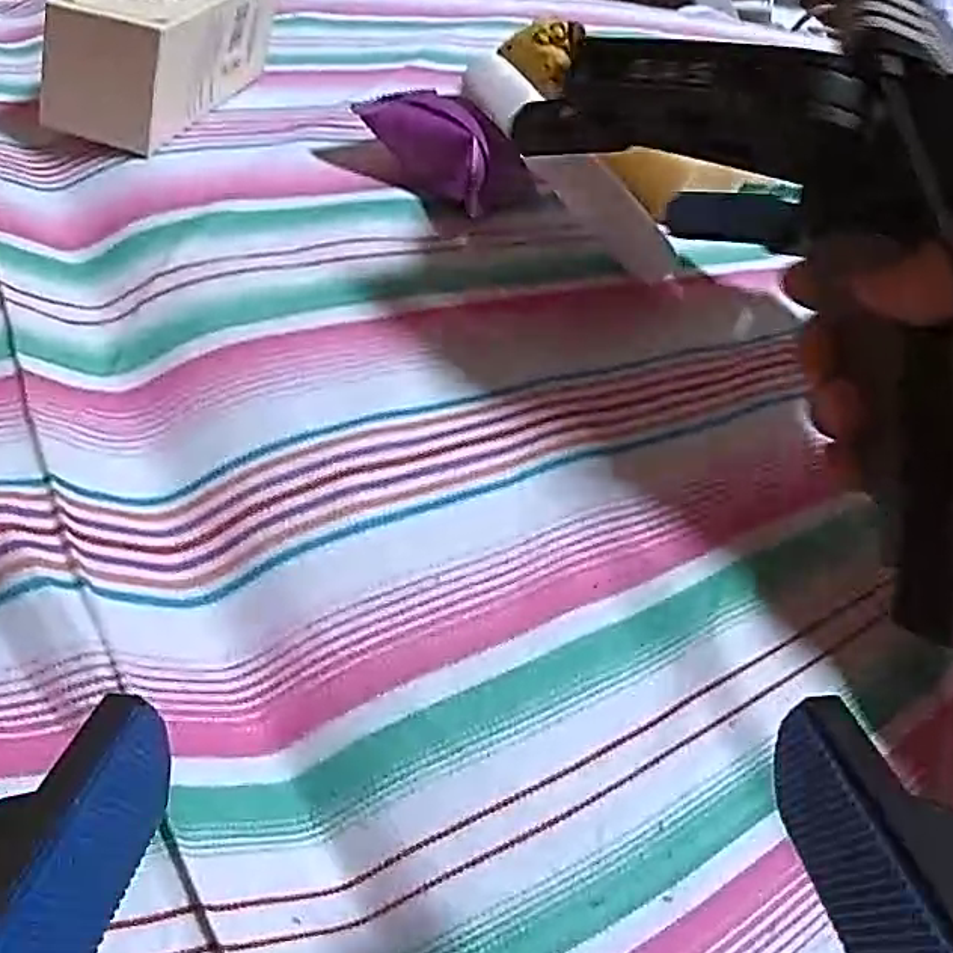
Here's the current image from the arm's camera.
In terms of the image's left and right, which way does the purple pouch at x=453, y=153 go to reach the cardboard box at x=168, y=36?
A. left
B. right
A
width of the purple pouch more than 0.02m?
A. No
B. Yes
B
